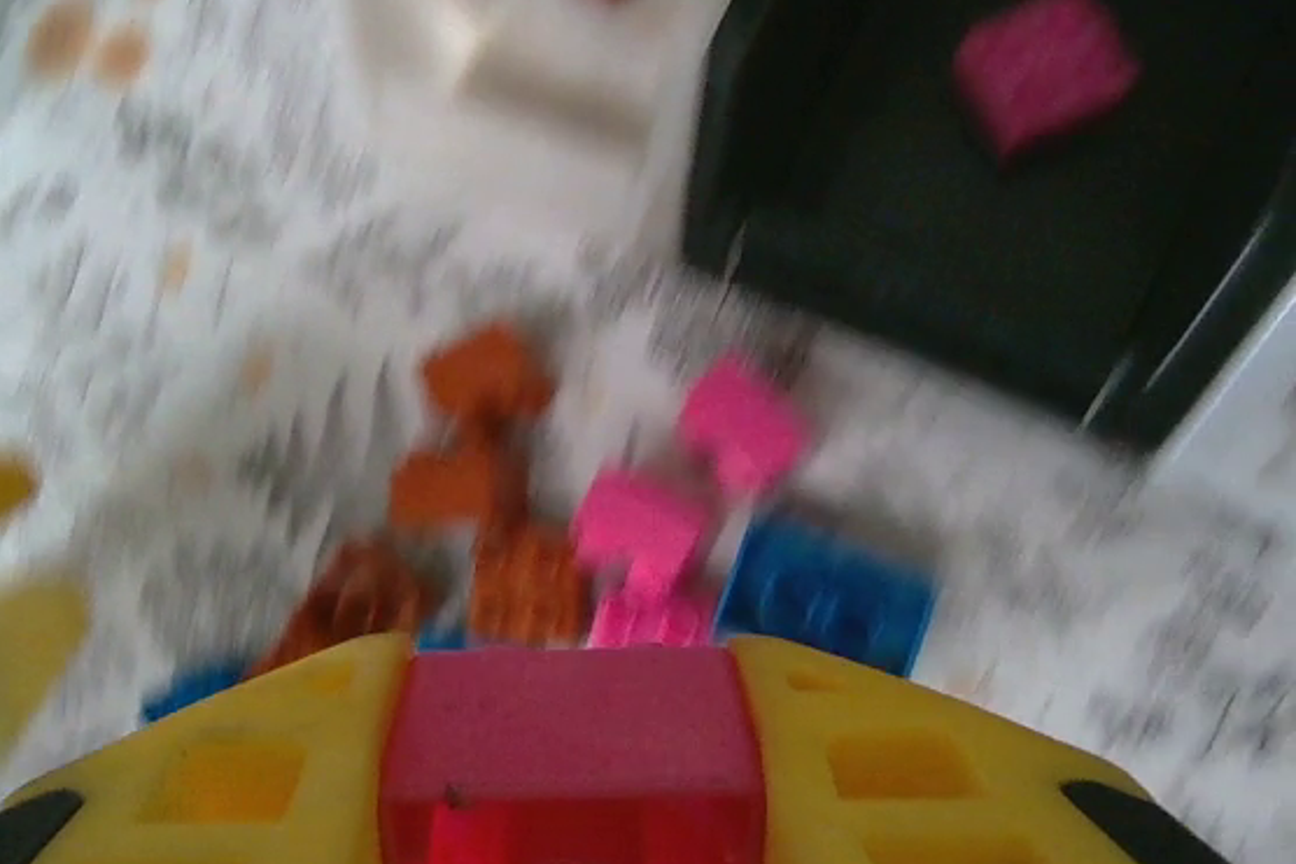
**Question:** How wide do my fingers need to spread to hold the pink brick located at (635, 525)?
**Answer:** 1.3 in

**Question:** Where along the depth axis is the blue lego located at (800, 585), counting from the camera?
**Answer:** 9.0 in

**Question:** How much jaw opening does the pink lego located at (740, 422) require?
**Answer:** 1.3 in

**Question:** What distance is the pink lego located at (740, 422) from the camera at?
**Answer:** 9.1 in

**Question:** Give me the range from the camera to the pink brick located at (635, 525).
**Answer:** 9.3 in

